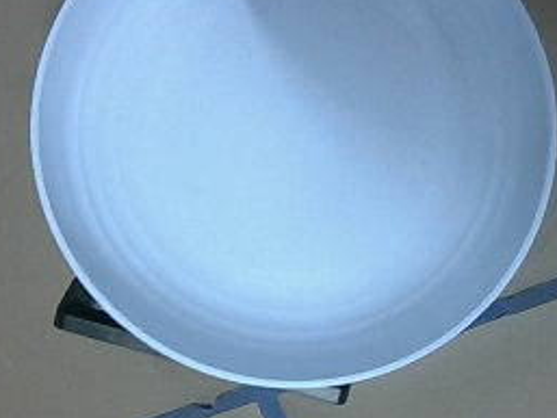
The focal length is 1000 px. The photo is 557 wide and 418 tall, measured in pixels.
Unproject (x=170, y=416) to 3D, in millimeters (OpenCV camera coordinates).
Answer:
(-52, 100, 485)

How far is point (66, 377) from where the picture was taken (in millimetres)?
480

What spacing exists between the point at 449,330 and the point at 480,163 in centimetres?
6.9

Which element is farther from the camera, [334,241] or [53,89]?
[334,241]

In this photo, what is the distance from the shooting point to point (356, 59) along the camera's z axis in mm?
410

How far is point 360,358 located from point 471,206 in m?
0.076

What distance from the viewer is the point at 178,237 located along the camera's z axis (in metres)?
0.422

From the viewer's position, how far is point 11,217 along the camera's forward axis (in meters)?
0.457

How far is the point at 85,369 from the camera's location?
47.8 centimetres

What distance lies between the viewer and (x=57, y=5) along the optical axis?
0.430m

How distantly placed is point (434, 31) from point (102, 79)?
0.442ft

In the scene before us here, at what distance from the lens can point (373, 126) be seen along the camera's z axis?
16.37 inches

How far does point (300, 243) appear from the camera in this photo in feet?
1.397

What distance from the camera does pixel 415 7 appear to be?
40.3 cm

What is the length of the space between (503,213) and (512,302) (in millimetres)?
82

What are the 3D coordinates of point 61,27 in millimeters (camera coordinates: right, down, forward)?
(-82, -69, 382)

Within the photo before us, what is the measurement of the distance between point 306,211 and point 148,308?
8.0 centimetres

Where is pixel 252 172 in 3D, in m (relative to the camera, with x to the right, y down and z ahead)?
(-0.011, -0.016, 0.422)

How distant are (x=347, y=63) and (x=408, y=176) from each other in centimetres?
5.3
